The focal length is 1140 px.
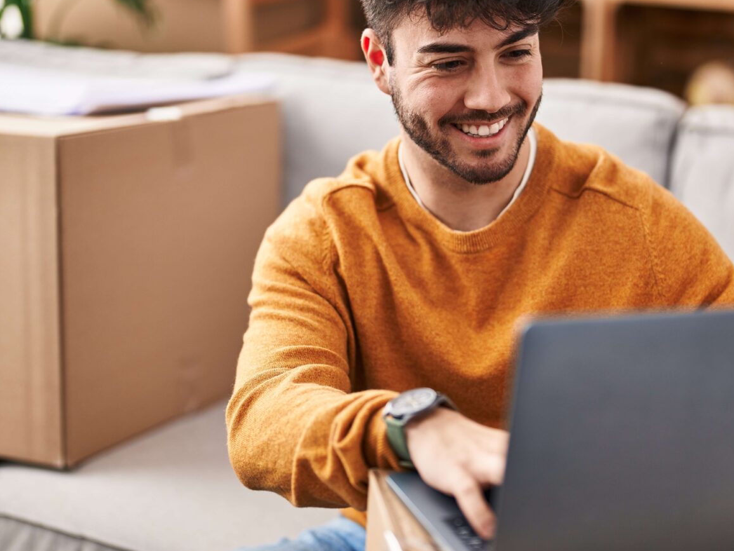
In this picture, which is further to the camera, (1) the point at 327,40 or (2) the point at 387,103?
(1) the point at 327,40

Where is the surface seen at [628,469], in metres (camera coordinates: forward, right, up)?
(0.65, 0.15, -0.11)

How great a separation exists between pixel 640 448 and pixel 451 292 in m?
0.50

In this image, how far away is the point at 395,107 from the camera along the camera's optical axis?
3.64 ft

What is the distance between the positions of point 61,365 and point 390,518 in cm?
80

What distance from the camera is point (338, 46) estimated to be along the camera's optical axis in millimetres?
3244

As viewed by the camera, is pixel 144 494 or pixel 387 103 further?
pixel 387 103

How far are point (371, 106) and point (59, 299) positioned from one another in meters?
0.56

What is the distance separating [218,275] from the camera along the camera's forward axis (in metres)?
1.69

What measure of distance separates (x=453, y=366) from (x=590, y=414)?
1.59ft

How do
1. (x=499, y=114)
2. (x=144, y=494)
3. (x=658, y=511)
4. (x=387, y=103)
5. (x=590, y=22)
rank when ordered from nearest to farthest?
1. (x=658, y=511)
2. (x=499, y=114)
3. (x=144, y=494)
4. (x=387, y=103)
5. (x=590, y=22)

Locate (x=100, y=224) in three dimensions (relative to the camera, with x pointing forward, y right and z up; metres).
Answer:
(1.47, -0.34, 0.07)

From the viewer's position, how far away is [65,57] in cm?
201

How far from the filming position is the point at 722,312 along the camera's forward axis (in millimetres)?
625

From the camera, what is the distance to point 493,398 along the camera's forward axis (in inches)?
43.9

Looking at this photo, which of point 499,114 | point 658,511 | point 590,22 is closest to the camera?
point 658,511

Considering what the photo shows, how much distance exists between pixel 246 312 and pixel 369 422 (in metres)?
0.89

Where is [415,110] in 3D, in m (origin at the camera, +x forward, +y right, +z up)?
(1.07, 0.05, 0.16)

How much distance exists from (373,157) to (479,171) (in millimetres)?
186

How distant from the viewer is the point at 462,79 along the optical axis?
1048mm

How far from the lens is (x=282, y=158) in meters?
1.79

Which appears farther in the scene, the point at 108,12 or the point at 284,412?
the point at 108,12

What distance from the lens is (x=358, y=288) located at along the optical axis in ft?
3.73
